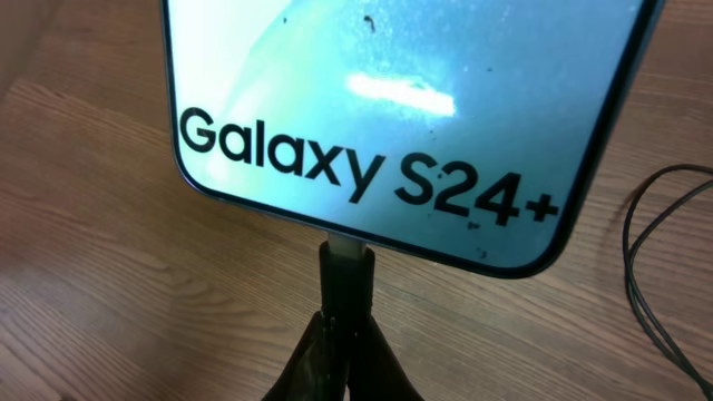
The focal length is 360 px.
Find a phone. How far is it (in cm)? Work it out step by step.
Location: (394, 121)
Endpoints: (173, 138), (606, 138)
Size in the image = 606 - 173 = 433 px
Real size ≈ 7.3 cm
Distance = focal length * real size / size in the image = 360 * 7.3 / 433 = 6.1 cm
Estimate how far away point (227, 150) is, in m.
0.067
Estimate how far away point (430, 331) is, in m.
0.374
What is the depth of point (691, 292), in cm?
33.0
